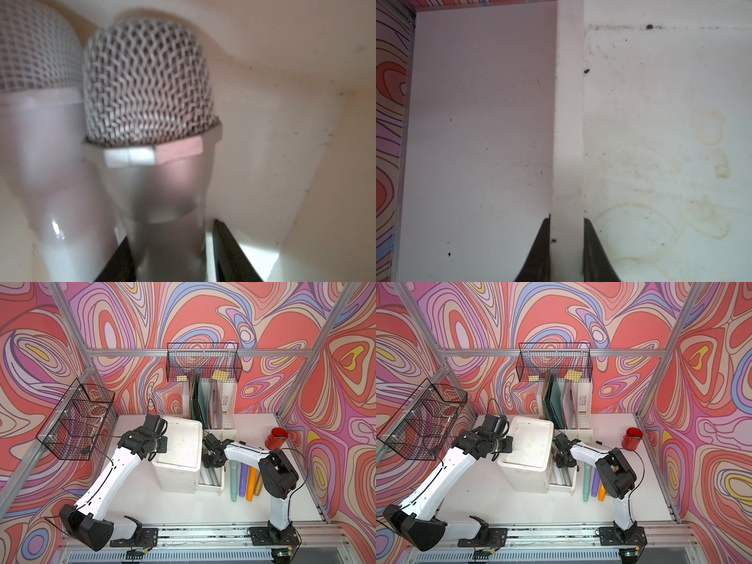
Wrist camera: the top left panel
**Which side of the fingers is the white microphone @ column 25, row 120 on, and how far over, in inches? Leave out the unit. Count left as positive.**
2.0

